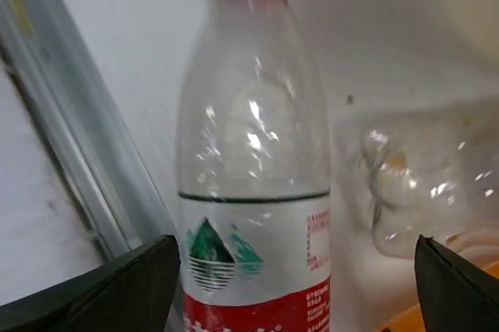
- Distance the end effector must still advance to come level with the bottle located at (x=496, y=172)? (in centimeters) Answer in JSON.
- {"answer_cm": 3.1}
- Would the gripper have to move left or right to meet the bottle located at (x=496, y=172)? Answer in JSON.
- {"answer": "right"}
